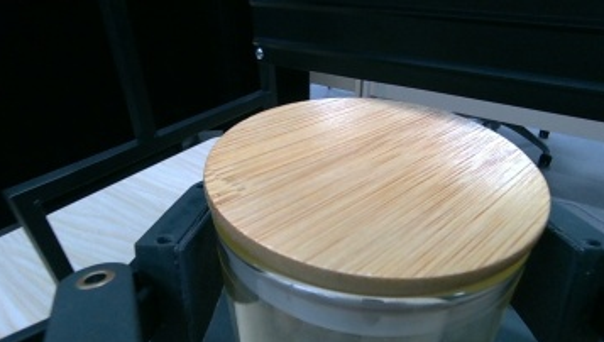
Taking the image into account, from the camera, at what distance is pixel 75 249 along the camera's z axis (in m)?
0.359

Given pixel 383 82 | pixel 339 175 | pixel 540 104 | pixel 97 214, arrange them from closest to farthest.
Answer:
pixel 339 175 → pixel 540 104 → pixel 383 82 → pixel 97 214

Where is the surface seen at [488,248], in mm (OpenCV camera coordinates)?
(31, 13, 59)

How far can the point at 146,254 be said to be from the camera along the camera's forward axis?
71mm

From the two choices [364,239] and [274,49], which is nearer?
[364,239]

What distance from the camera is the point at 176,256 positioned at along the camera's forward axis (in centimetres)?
7.0

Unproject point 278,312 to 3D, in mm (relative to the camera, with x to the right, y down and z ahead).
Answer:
(-4, 25, 64)

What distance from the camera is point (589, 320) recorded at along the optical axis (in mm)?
69

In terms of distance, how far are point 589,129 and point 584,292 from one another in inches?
59.72

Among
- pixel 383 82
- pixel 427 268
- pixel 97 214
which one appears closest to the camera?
pixel 427 268

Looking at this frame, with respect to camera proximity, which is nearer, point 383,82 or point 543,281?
point 543,281

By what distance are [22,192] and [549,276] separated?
228 mm

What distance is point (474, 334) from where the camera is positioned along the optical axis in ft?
0.212

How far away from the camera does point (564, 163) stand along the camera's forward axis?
1.794m

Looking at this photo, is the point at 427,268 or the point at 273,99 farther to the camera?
the point at 273,99

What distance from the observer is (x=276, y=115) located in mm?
104

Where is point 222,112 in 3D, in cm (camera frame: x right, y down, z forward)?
(-6.1, -4.5, 28.9)

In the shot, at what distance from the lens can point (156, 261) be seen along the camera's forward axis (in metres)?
0.071

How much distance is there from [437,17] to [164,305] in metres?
0.215

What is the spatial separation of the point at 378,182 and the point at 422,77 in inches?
7.45

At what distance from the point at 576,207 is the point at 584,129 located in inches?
16.41

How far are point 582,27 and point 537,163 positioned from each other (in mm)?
1936

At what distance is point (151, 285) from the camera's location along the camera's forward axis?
0.239 ft
